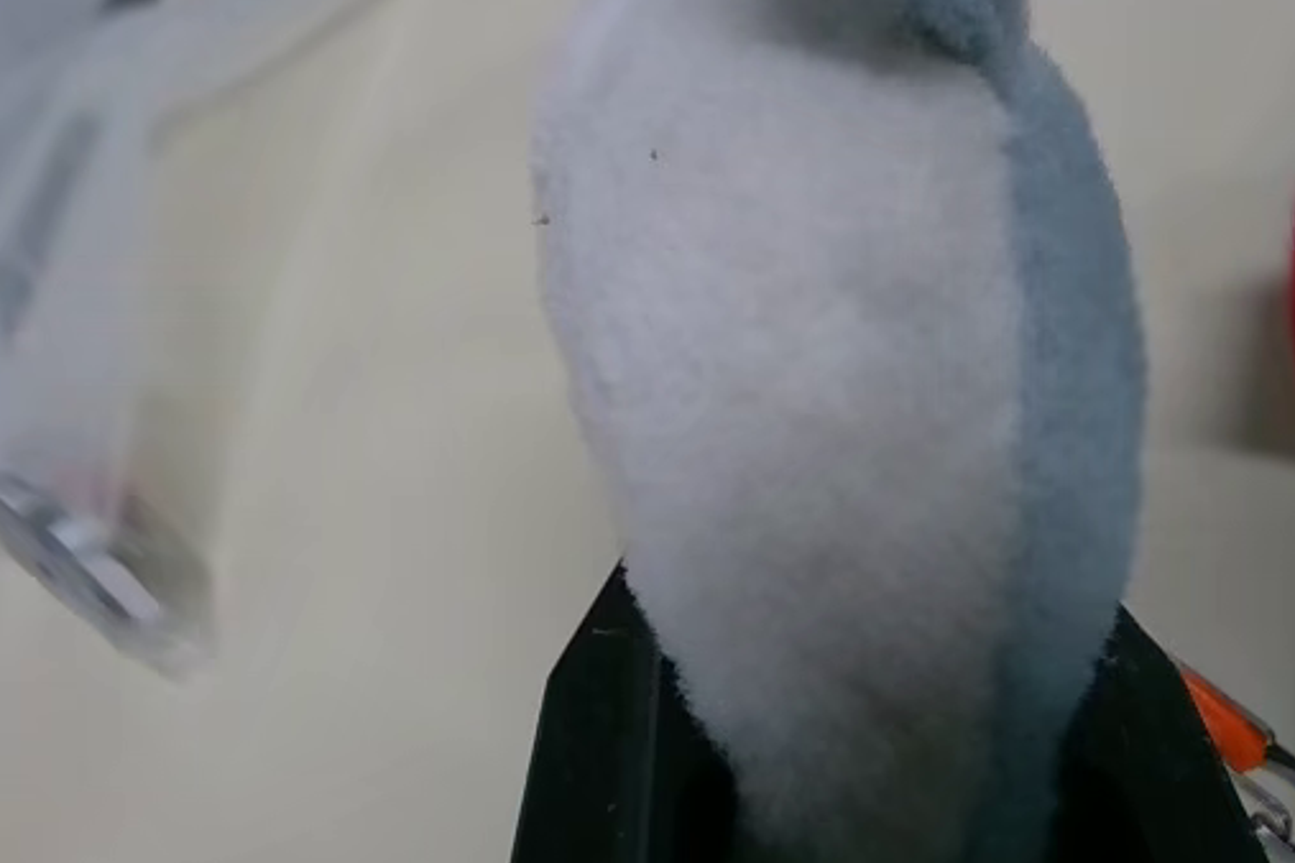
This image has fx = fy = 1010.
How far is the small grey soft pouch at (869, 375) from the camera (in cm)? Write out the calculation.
True size ≈ 3.4 cm
Edges: (591, 451), (1134, 304)
Apparent size = √((1134 - 591)² + (451 - 304)²) = 563 px
Distance from the camera = focal length × true size / apparent size = 1010 × 3.4 / 563 = 6.1 cm
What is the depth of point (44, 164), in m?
0.300
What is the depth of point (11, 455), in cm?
26.9
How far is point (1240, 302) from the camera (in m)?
0.117
